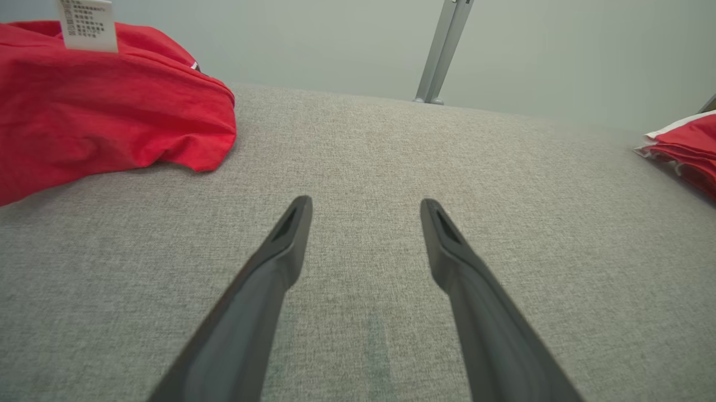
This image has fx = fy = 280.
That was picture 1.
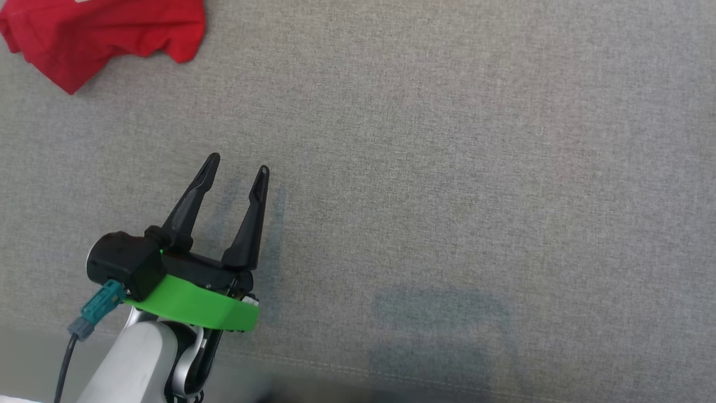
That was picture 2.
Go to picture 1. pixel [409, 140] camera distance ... 278mm.
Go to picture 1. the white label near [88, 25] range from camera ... 140mm.
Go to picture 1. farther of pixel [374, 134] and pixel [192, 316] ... Pixel [374, 134].
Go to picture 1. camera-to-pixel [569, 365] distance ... 143mm.
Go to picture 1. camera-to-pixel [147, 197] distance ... 176mm.
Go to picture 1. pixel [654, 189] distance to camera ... 293mm.
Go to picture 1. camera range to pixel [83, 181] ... 178mm.
